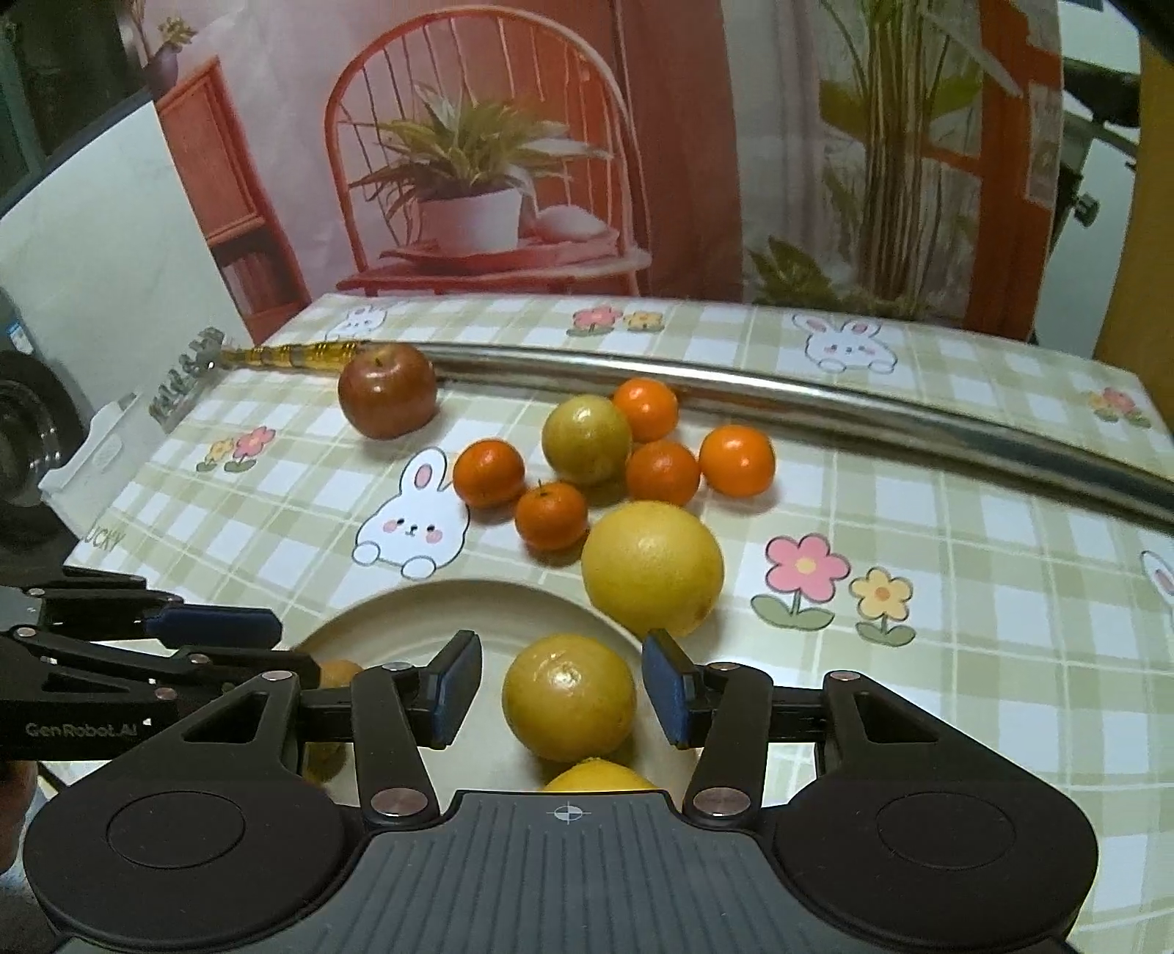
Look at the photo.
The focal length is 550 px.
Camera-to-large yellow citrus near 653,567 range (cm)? 22.5
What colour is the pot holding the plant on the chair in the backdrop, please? White.
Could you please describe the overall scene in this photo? A gripper reaches over a table covered with a checked cloth decorated with cartoon rabbits and flowers. Several round fruits are spread over the cloth and in a shallow round dish, and a long metal pole lies behind them. The backdrop shows a printed scene with a potted plant on a chair.
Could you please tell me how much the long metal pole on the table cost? I'm sorry, but the photo doesn't show what the pole cost.
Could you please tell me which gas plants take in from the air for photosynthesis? Plants take in carbon dioxide for photosynthesis.
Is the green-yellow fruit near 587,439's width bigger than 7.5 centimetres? No.
